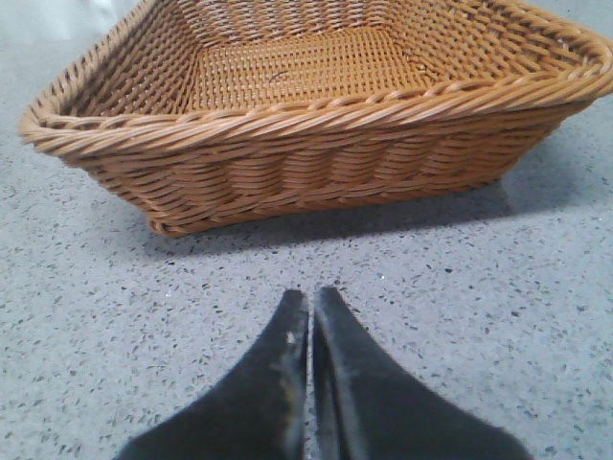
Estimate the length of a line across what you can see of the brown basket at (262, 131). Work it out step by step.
Physical size: about 20.8 cm
Edge pixels: (24, 117), (565, 117)
Size in the image = 565 - 24 = 541 px
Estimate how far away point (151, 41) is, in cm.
32.5
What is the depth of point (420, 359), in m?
0.160
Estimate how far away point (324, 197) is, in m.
0.215
